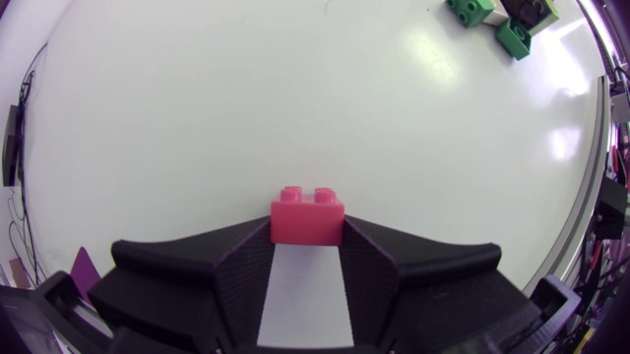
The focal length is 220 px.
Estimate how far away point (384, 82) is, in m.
0.129
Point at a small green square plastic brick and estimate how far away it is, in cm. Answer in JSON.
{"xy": [471, 19], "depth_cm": 11.2}
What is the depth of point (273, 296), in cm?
12.9
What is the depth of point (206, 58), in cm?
13.9
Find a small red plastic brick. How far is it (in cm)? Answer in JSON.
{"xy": [307, 215], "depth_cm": 9.9}
